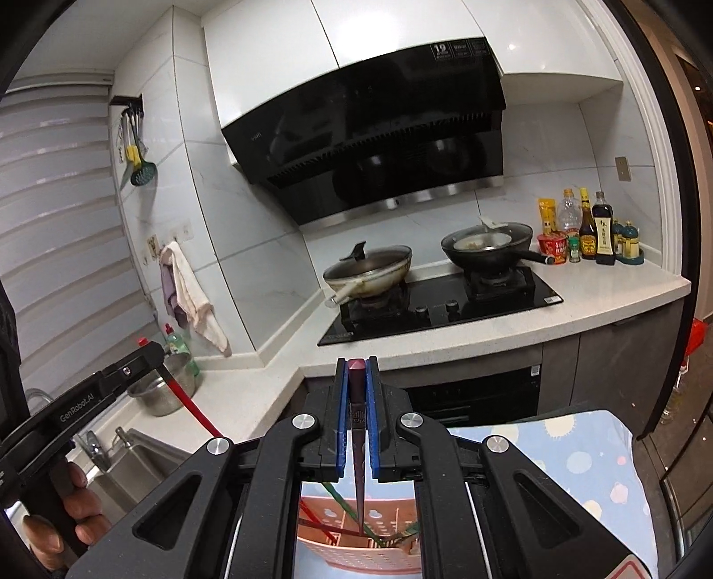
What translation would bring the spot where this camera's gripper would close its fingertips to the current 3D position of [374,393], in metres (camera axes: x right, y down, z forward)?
(0.004, -0.004, -0.038)

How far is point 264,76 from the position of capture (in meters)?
0.646

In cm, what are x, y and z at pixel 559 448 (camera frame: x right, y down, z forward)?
(33.9, 25.1, 32.1)

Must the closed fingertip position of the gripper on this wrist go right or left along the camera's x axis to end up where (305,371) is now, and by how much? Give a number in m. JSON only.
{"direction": "left", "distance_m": 0.152}

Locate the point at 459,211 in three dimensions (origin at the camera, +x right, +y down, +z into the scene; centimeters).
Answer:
(41.8, -36.6, 105.4)

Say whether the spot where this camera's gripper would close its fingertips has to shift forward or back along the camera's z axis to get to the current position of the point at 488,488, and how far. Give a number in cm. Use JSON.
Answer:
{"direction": "back", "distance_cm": 7.7}

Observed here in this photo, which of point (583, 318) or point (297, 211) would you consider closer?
point (583, 318)

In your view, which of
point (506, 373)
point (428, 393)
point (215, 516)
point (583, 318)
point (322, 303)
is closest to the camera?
point (215, 516)

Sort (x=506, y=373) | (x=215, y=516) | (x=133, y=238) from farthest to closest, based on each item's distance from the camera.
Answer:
(x=133, y=238), (x=506, y=373), (x=215, y=516)

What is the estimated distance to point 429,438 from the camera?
0.066 metres

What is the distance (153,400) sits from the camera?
0.632 metres

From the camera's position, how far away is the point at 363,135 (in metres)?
0.739

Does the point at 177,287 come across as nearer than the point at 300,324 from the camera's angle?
Yes

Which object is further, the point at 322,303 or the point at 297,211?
the point at 322,303

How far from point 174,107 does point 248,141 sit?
12.07 inches

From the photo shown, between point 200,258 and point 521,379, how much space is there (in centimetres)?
99.3

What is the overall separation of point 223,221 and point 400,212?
2.316ft

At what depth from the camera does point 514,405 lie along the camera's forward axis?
674 mm

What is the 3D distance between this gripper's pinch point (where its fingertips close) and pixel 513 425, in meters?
0.433

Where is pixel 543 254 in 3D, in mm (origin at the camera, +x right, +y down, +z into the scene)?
(416, -100, 514)

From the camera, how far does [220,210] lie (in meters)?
0.755

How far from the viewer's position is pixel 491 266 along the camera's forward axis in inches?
30.72

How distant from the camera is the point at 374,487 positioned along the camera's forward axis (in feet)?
1.303

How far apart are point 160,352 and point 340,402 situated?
0.155m

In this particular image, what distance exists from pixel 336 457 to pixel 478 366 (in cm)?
67.9

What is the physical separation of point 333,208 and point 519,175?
2.634 ft

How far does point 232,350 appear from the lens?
837 millimetres
